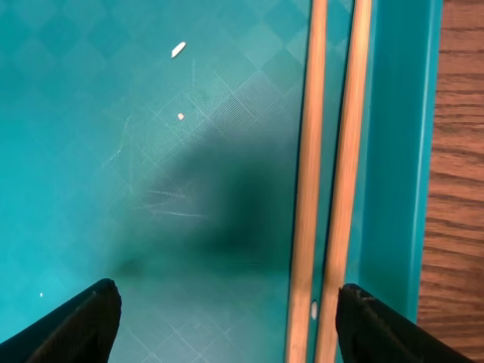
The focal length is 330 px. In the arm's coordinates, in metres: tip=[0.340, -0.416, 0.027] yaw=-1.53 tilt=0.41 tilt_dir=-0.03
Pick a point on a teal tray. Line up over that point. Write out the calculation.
Teal tray: pixel (75, 190)
Going straight down, the gripper lands at: (225, 269)
Offset right in the picture ≈ -0.056 m
Offset up in the picture ≈ 0.029 m
Picture right, in the arm's axes = (cos(yaw), sin(yaw)) = (cos(-1.53), sin(-1.53)) = (0.041, -0.999)
Picture up, in the arm's axes = (-sin(yaw), cos(yaw)) = (0.999, 0.041)
Move = offset right · picture right + offset up · picture up = -0.056 · (0.041, -0.999) + 0.029 · (0.999, 0.041) = (0.027, 0.057) m
Goal = tip + move = (0.340, -0.416) + (0.027, 0.057) = (0.367, -0.359) m
Distance to move = √(0.027² + 0.057²) = 0.063 m
Lined up already (within 0.02 m)? 0.063 ≥ 0.02, so no
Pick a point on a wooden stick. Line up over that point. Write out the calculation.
Wooden stick: pixel (360, 39)
Going straight down, the gripper lands at: (225, 269)
Offset right in the picture ≈ 0.045 m
Offset up in the picture ≈ 0.083 m
Picture right, in the arm's axes = (cos(yaw), sin(yaw)) = (cos(-1.53), sin(-1.53)) = (0.041, -0.999)
Picture up, in the arm's axes = (-sin(yaw), cos(yaw)) = (0.999, 0.041)
Move = offset right · picture right + offset up · picture up = 0.045 · (0.041, -0.999) + 0.083 · (0.999, 0.041) = (0.085, -0.042) m
Goal = tip + move = (0.340, -0.416) + (0.085, -0.042) = (0.425, -0.458) m
Distance to move = √(0.085² + (-0.042)²) = 0.095 m
Lined up already (within 0.02 m)? 0.095 ≥ 0.02, so no
